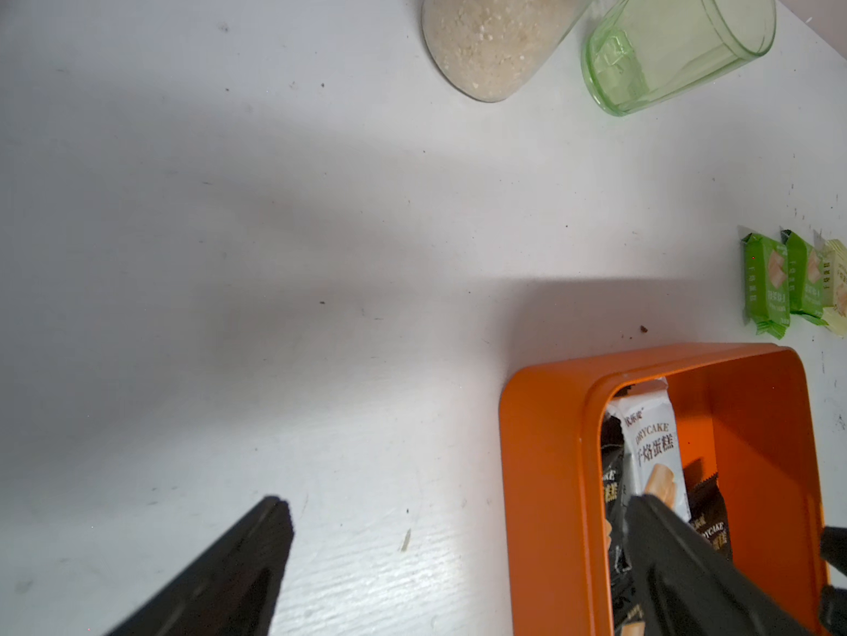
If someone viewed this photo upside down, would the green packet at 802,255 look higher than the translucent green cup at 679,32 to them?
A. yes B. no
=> A
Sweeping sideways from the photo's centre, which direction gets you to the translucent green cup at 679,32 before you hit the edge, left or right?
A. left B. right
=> B
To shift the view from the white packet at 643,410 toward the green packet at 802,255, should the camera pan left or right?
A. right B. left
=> A
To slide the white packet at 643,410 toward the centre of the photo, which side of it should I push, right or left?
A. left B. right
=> B
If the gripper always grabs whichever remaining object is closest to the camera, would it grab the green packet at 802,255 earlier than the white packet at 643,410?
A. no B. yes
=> A
